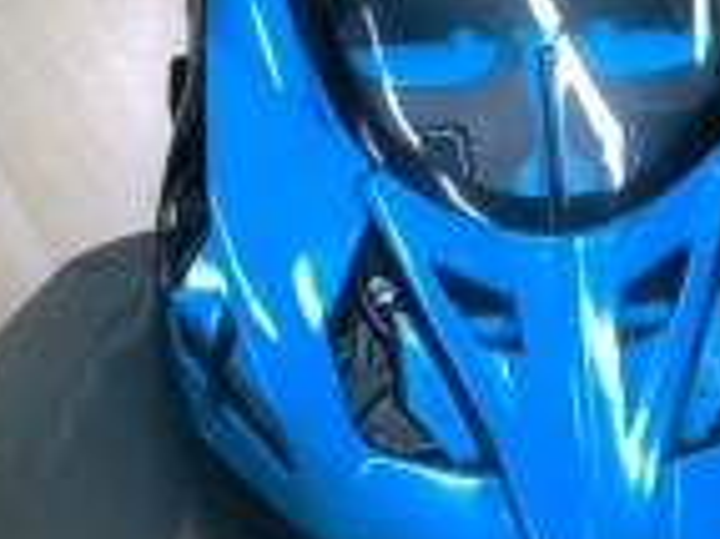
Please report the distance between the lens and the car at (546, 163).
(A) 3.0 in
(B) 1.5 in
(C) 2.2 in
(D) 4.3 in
A
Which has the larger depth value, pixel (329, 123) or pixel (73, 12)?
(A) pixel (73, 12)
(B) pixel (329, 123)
A
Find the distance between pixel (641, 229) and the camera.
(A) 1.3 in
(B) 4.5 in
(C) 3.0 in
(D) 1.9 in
C
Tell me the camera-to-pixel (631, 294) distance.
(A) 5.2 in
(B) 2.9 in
B
